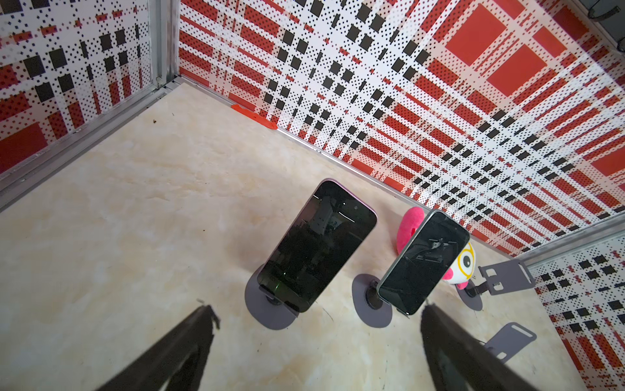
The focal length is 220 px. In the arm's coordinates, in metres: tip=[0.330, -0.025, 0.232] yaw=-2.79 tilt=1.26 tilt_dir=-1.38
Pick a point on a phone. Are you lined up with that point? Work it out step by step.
Phone: pixel (335, 222)
Where the gripper would land if lowered vertically: (221, 380)
Gap right in the picture: about 0.056 m
Gap up in the picture: about 0.110 m
Picture right, in the arm's axes = (cos(yaw), sin(yaw)) = (cos(-2.79), sin(-2.79)) = (-0.939, -0.344)
Picture up, in the arm's axes = (-sin(yaw), cos(yaw)) = (0.344, -0.939)
Move = gap right * picture right + gap up * picture up = 0.056 * (-0.939, -0.344) + 0.110 * (0.344, -0.939) = (-0.015, -0.123) m
New position = tip + move = (0.330, -0.025) + (-0.015, -0.123) = (0.315, -0.148) m
Distance to move = sqrt((-0.015)^2 + (-0.123)^2) = 0.124 m
Lined up (within 0.02 m)? 0.124 >= 0.02, so no
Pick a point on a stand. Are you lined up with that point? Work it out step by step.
Stand: pixel (274, 315)
Where the gripper would land if lowered vertically: (221, 380)
Gap right in the picture: about 0.051 m
Gap up in the picture: about 0.066 m
Picture right, in the arm's axes = (cos(yaw), sin(yaw)) = (cos(-2.79), sin(-2.79)) = (-0.939, -0.344)
Picture up, in the arm's axes = (-sin(yaw), cos(yaw)) = (0.344, -0.939)
Move = gap right * picture right + gap up * picture up = 0.051 * (-0.939, -0.344) + 0.066 * (0.344, -0.939) = (-0.025, -0.080) m
New position = tip + move = (0.330, -0.025) + (-0.025, -0.080) = (0.305, -0.105) m
Distance to move = sqrt((-0.025)^2 + (-0.080)^2) = 0.084 m
Lined up (within 0.02 m)? 0.084 >= 0.02, so no
